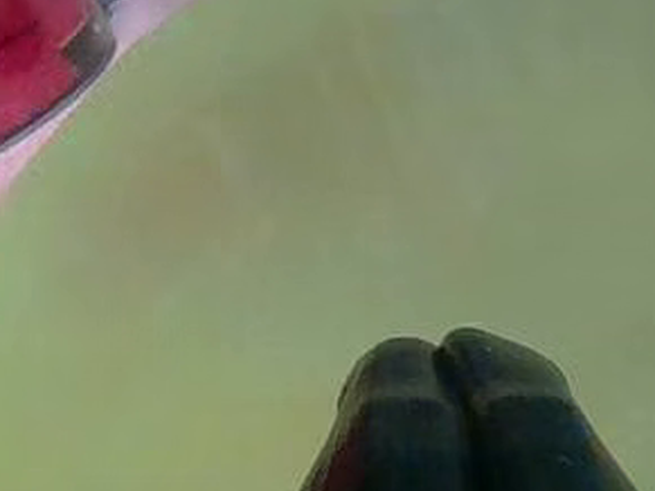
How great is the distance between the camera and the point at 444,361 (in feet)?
0.303

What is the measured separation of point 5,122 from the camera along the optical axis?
1.003ft

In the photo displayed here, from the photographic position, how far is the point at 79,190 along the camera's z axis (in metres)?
0.228

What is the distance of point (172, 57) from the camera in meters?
0.265

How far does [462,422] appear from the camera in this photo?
7.6 centimetres

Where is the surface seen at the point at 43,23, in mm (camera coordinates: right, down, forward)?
(-93, -73, 308)

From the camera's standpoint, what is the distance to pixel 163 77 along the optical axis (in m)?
0.259

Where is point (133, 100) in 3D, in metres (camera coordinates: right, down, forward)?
(-0.053, -0.040, 0.255)

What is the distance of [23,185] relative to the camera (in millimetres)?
231

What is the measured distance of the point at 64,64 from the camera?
31.4 cm

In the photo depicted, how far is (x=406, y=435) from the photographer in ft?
0.232
